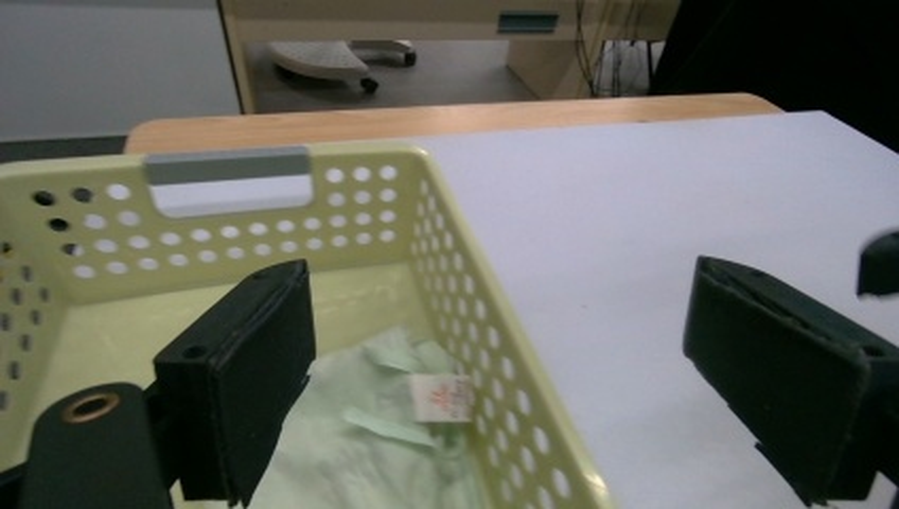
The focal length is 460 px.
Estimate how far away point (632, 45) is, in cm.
200.4
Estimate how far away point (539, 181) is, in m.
0.401
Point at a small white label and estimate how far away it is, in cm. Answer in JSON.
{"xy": [442, 391], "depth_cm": 20.8}
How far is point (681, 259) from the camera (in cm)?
34.7
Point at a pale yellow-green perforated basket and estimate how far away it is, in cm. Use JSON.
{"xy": [117, 270], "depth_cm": 24.9}
